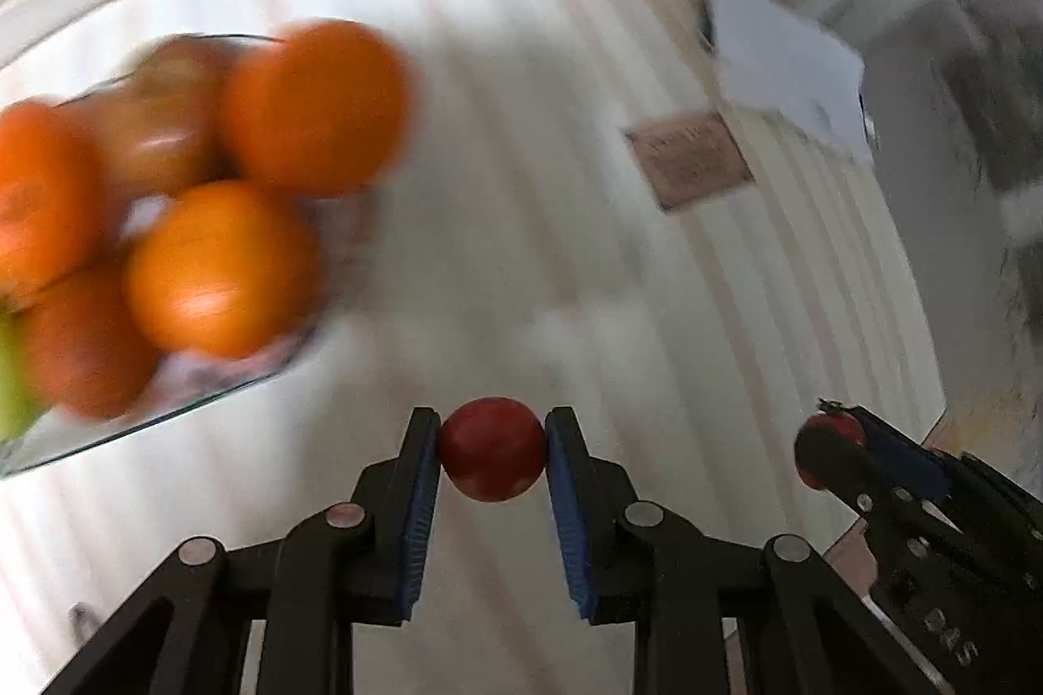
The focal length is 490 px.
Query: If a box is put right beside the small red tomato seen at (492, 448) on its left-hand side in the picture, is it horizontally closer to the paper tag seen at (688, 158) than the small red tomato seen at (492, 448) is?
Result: no
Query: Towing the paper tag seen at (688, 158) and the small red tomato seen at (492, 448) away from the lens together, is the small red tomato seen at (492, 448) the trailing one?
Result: yes
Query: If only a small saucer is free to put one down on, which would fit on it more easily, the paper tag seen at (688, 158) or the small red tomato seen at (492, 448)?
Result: the small red tomato
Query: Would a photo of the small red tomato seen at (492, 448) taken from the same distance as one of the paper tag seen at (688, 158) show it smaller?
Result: yes
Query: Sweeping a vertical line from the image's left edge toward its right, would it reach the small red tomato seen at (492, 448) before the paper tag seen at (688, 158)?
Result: yes
